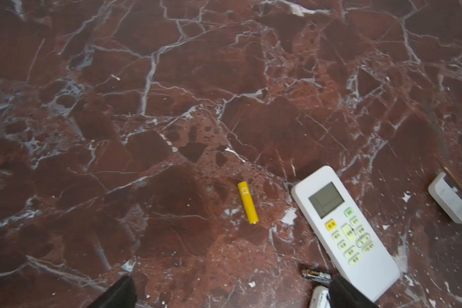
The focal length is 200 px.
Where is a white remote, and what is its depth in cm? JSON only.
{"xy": [355, 248], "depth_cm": 20.6}
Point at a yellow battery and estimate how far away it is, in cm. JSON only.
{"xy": [243, 187], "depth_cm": 21.6}
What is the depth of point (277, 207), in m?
0.225
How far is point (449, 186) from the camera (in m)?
0.254
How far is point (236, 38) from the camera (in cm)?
27.6
